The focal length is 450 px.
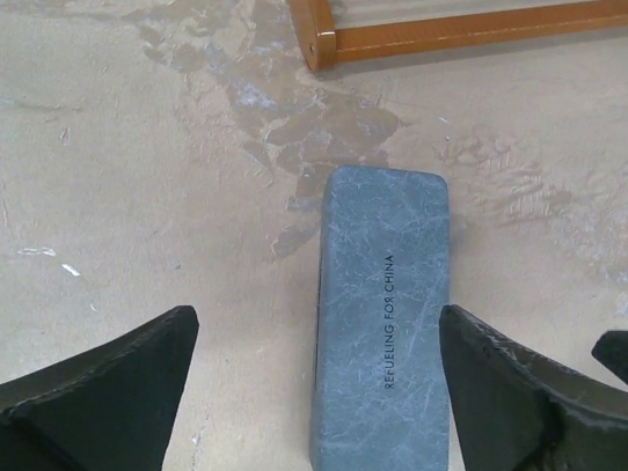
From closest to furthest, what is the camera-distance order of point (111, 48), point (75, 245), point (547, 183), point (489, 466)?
point (489, 466)
point (75, 245)
point (111, 48)
point (547, 183)

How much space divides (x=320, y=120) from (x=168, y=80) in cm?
9.1

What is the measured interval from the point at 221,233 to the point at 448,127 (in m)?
0.158

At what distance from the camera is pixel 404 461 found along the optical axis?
8.39 inches

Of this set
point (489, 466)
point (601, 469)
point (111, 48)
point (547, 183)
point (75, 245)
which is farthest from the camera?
point (547, 183)

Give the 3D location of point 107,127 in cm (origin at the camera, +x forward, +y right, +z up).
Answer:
(25.7, -11.5, 6.0)

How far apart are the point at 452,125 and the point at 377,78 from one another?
0.057m

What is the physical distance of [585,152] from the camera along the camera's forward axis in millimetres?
299

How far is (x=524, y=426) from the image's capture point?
8.2 cm

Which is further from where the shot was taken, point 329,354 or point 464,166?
point 464,166

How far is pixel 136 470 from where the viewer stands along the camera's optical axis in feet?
0.347

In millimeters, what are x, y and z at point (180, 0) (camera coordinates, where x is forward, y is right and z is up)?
(277, -81, 142)

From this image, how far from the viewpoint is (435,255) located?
0.234m

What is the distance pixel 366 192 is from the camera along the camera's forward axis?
235 millimetres

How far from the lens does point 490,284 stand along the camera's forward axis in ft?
0.893

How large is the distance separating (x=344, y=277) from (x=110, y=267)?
0.408 ft

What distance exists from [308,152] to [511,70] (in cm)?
15.7

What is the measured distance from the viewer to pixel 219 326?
24.6 centimetres

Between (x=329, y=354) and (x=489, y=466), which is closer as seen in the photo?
(x=489, y=466)

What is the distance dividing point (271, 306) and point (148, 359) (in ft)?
0.463

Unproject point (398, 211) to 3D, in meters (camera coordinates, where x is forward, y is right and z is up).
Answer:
(0.236, 0.044, 0.013)

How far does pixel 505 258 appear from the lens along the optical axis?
0.908 ft

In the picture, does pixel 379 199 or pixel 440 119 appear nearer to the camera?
pixel 379 199
